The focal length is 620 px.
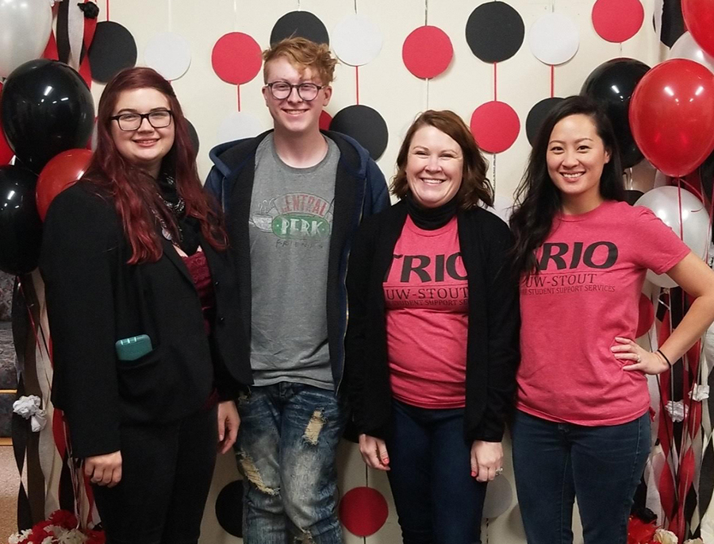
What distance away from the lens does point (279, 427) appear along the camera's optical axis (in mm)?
1749

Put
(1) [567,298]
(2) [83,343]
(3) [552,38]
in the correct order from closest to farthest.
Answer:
(2) [83,343]
(1) [567,298]
(3) [552,38]

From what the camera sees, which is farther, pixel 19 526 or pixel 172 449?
pixel 19 526

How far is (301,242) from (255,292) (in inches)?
7.4

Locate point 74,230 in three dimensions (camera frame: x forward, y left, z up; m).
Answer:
(1.25, 0.57, 0.08)

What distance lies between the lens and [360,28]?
2.00 m

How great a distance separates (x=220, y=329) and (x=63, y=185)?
602mm

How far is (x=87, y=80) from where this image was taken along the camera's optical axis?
6.67ft

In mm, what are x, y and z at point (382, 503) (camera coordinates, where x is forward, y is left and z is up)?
(2133, -88, -791)

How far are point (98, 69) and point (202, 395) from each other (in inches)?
48.4

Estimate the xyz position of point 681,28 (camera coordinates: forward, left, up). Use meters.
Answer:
(1.94, -1.01, 0.76)

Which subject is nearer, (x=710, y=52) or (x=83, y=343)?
(x=83, y=343)

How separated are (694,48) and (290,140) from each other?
3.81 feet

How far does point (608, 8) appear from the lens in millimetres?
1972

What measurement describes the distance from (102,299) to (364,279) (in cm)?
66

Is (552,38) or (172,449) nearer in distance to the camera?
(172,449)

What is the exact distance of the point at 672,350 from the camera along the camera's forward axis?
1.56 metres

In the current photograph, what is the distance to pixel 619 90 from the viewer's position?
175cm

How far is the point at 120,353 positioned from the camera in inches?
51.5

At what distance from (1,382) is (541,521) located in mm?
3420

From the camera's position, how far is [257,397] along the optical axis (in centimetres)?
171

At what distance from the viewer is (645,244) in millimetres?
1484

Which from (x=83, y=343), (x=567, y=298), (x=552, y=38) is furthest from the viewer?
(x=552, y=38)
